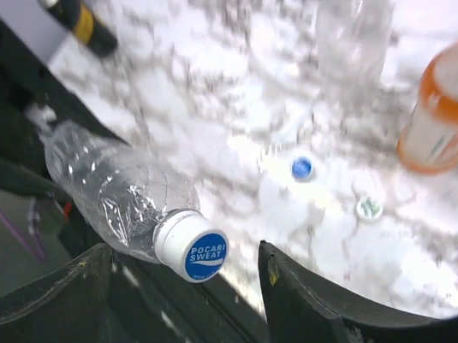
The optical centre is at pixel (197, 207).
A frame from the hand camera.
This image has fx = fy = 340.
Output the position of the orange bottle relative to the camera: x, y, z in inches, axes x forward, y right, z down. Answer: (11.6, 8.2, -2.3)
